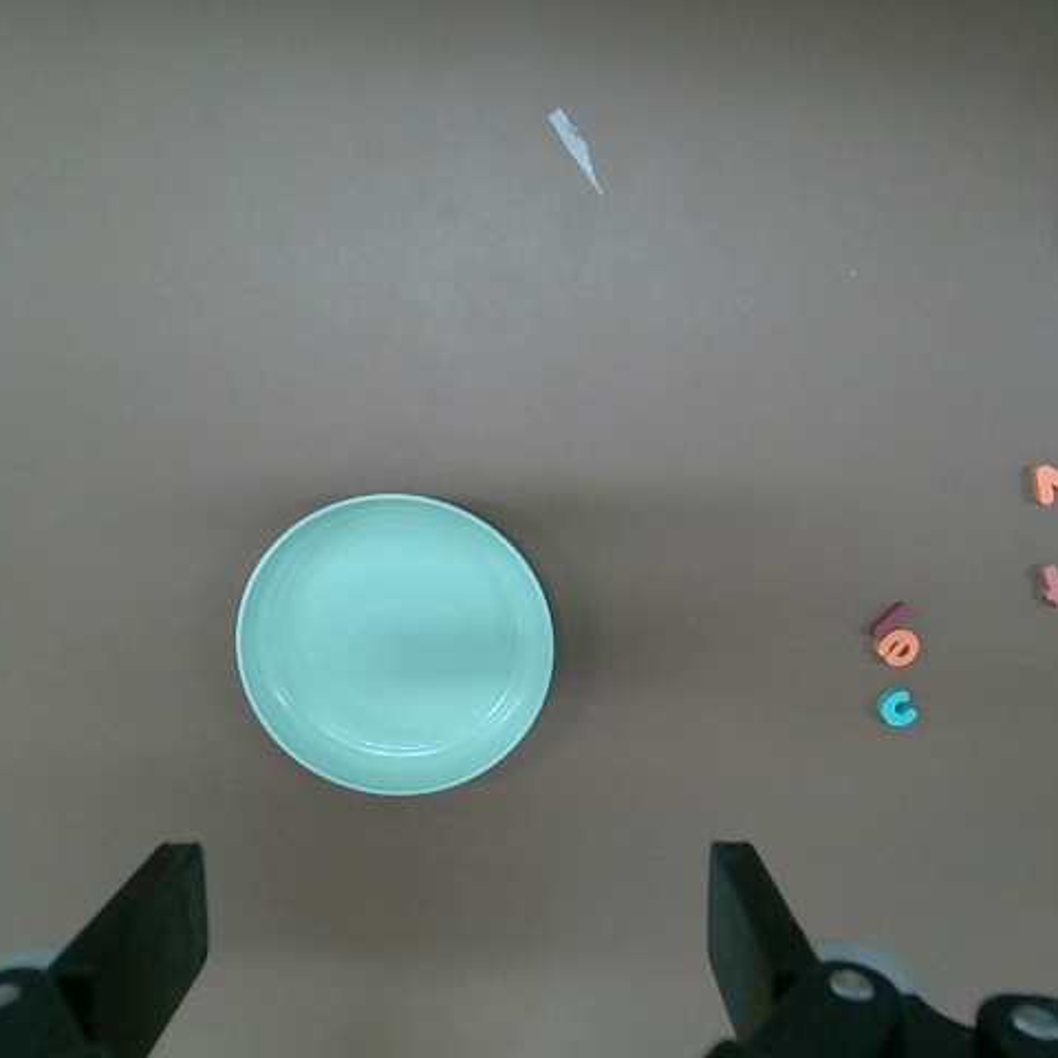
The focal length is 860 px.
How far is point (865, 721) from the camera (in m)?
0.573
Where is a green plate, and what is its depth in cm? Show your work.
Pixel: (397, 649)
Opposite edges: (285, 534), (506, 755)
Size in pixels = sqrt((506 - 285)^2 + (755 - 534)^2) = 313 px
Physical size ≈ 19.8 cm
Depth = focal length * physical size / size in pixels = 860 * 19.8 / 313 = 54.4 cm
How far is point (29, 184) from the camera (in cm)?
49.6
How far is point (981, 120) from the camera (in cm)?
49.9
